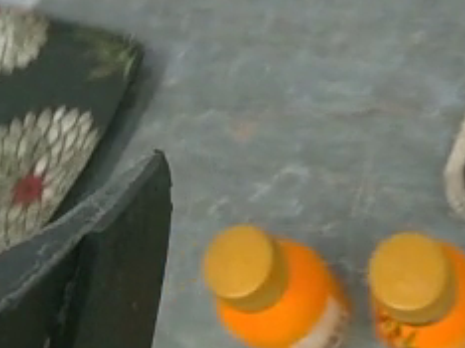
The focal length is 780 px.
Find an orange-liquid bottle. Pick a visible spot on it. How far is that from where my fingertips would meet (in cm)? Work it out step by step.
Where the fingertips would meet: pixel (330, 178), depth ~ 14.9 cm
Orange-liquid bottle: pixel (279, 297), depth ~ 40.1 cm
Ahead = object depth - fingertip depth = 40.1 - 14.9 = 25.2 cm
Right of the fingertips ~ -2.9 cm
Down from the fingertips ~ 9.7 cm
Straight-line distance = sqrt(ahead**2 + right**2 + down**2) = sqrt(25.2**2 + (-2.9)**2 + 9.7**2) = 27.2 cm
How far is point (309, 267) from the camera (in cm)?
42.1
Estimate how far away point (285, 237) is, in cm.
52.2
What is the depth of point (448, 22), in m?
0.577
